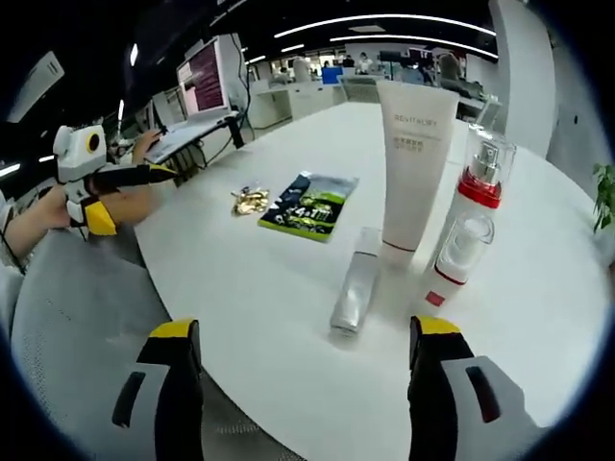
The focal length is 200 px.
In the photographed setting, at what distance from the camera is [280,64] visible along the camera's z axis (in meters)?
4.15

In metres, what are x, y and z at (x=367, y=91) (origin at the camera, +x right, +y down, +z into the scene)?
(0.615, -1.352, 1.556)

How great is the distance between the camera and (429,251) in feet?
0.73

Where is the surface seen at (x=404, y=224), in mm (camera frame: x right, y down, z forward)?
(93, -7, 172)

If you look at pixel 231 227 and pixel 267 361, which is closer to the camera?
pixel 267 361

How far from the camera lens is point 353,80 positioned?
1.56m

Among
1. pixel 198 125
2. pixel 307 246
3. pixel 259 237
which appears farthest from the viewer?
pixel 198 125

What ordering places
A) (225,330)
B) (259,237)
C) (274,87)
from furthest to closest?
(274,87)
(259,237)
(225,330)

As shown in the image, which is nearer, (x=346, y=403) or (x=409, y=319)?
(x=346, y=403)

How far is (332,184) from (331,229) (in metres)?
0.11

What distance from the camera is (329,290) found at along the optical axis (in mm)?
214

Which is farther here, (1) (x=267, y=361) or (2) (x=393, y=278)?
(2) (x=393, y=278)

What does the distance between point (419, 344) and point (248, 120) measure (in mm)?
4150

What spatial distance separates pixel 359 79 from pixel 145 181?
2.06 metres

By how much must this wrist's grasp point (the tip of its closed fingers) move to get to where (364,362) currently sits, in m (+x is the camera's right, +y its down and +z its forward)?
(0.044, 0.064, 0.024)

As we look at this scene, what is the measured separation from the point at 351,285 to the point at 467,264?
0.11 m

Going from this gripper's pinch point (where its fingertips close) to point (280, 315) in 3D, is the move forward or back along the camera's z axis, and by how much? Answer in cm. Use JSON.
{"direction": "forward", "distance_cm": 7.4}

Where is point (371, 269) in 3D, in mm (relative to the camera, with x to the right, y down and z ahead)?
(67, 37, 191)

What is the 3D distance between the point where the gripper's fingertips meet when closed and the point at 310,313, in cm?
7.6

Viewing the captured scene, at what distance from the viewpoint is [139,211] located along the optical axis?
41.0 cm

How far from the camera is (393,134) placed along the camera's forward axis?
13.0 cm

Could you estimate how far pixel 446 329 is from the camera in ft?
0.25

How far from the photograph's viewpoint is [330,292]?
0.696ft

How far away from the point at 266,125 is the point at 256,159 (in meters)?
3.49

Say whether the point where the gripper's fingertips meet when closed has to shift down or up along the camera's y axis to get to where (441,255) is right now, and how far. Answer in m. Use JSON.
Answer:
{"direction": "up", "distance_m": 0.039}

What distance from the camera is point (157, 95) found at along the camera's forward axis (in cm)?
364.1

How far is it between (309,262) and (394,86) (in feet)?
0.67
